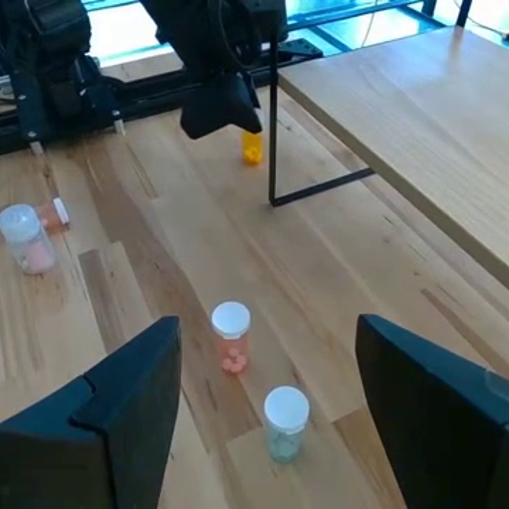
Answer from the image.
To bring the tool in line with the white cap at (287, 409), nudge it right.
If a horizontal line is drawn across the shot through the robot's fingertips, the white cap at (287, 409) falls below it.
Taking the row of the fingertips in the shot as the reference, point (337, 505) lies below it.
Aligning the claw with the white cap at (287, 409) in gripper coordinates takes 2.1 cm right and 12.3 cm down.
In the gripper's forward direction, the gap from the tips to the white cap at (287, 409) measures 12.4 cm.
